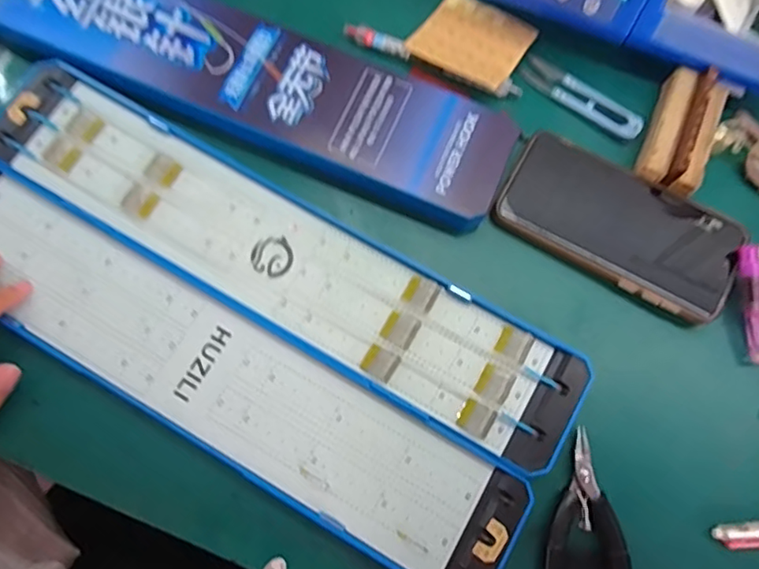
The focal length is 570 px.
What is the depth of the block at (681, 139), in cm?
40.9
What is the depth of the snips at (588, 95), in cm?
43.1
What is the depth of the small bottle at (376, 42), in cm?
43.7
